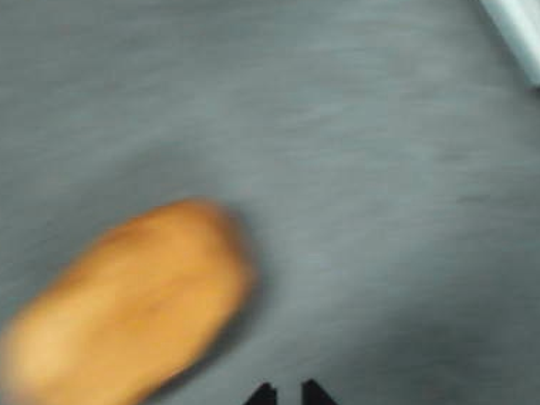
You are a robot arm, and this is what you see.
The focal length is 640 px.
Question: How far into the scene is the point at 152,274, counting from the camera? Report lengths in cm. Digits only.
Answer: 22.5

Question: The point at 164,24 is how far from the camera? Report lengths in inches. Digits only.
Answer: 11.8

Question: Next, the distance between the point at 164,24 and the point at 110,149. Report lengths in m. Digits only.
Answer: 0.064

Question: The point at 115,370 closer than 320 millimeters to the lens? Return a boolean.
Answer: true

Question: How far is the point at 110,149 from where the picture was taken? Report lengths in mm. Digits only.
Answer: 281

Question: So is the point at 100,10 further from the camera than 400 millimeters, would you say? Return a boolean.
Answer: false

